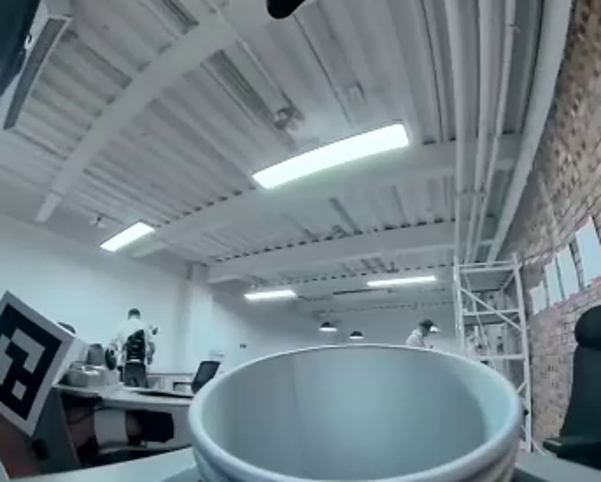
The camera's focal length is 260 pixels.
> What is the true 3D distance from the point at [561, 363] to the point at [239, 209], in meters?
That's roughly 3.205 meters.
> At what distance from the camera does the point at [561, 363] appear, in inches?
About 37.3 inches.
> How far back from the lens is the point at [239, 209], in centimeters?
The camera is 307.4 centimeters from the point at [239, 209].
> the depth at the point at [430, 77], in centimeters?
Approximately 166.7 centimeters.
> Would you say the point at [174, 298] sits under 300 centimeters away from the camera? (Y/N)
N
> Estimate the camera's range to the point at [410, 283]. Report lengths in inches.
Roughly 155.6 inches.
